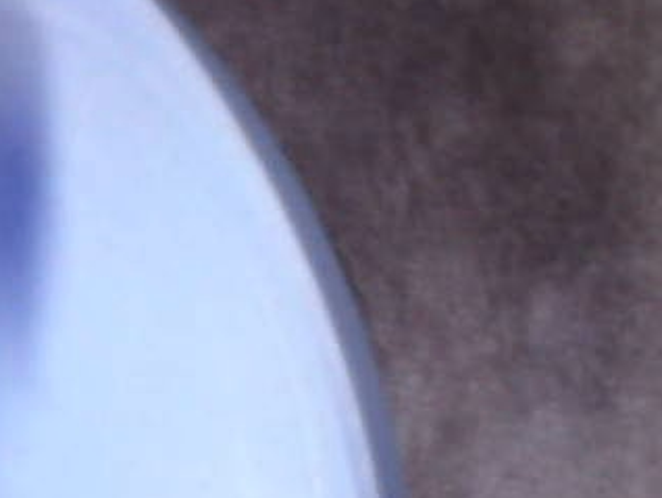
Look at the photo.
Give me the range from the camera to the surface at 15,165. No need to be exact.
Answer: 17 centimeters
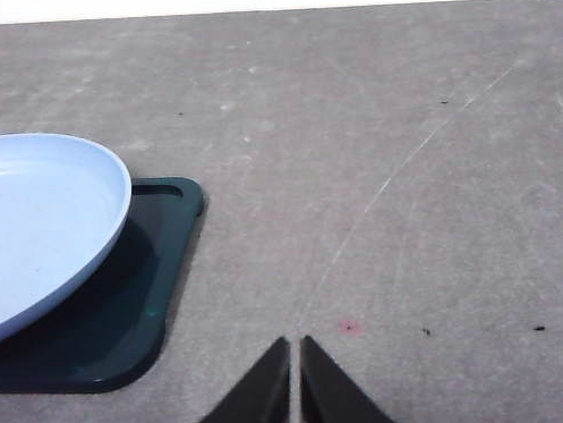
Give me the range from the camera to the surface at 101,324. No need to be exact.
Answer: 26 centimeters
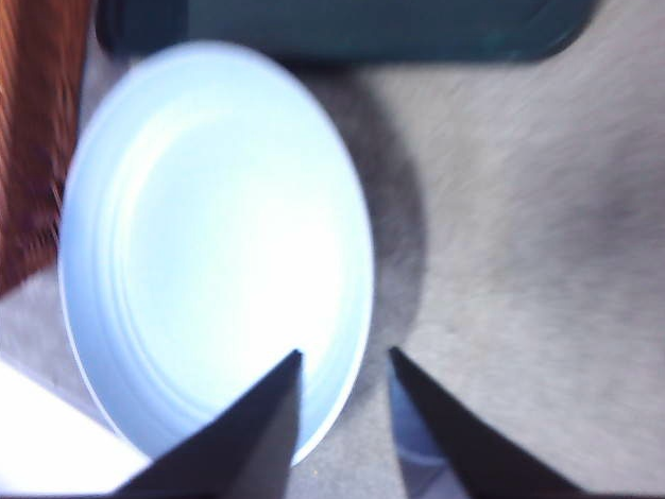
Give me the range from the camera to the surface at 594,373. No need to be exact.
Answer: 16 centimeters
